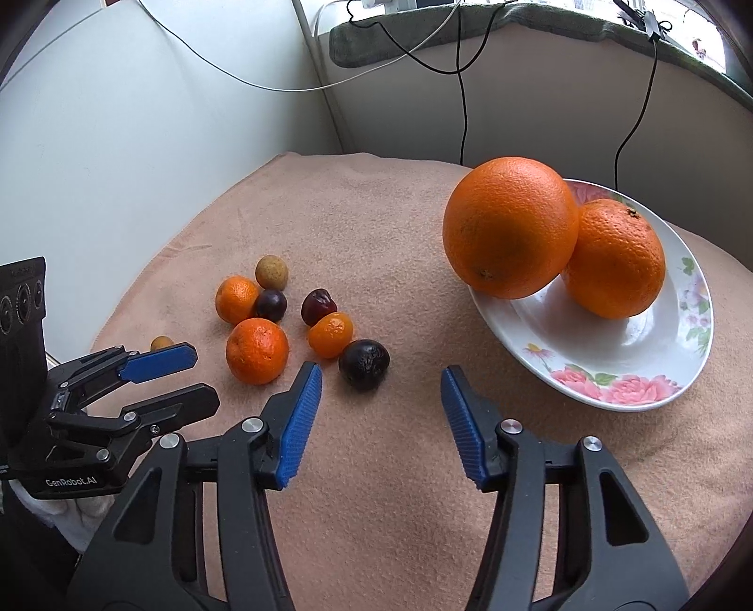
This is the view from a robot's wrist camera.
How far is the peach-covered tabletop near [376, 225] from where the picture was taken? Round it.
From where the picture was taken, the peach-covered tabletop near [376, 225] is about 24 cm away.
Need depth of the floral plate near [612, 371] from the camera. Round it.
Relative to the camera, the floral plate near [612, 371] sits at a depth of 11 cm.
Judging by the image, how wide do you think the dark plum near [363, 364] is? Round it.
The width of the dark plum near [363, 364] is 3 cm.
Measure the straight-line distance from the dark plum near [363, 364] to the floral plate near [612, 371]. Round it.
A string stretched from the dark plum near [363, 364] to the floral plate near [612, 371] would measure 13 cm.
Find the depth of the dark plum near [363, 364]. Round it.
The distance from the camera to the dark plum near [363, 364] is 14 cm.
